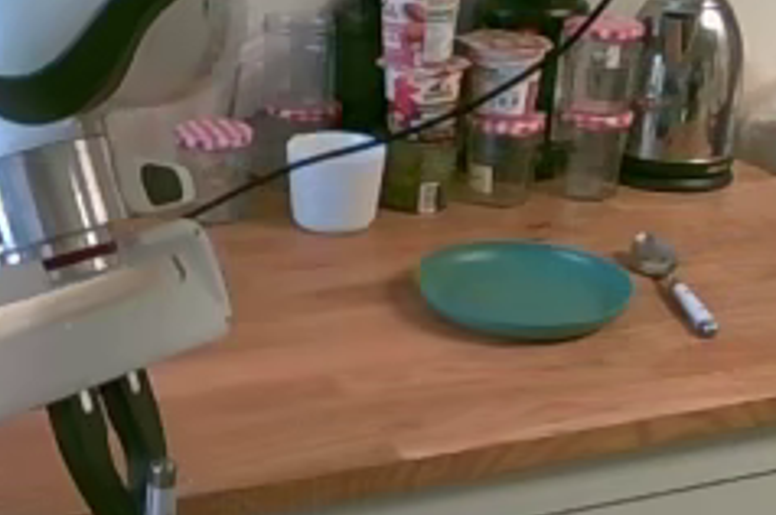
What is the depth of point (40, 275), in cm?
66.9
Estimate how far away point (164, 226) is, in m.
0.722
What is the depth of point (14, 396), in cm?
64.6
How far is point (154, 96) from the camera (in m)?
0.619
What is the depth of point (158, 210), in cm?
71.3
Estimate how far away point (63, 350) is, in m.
0.672
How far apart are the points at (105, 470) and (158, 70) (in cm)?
21.8
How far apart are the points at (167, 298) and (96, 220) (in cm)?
8.0
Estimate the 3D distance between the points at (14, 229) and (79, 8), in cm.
15.6
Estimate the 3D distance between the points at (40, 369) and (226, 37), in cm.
19.2
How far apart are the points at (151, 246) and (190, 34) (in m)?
0.148
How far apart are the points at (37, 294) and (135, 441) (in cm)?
9.9
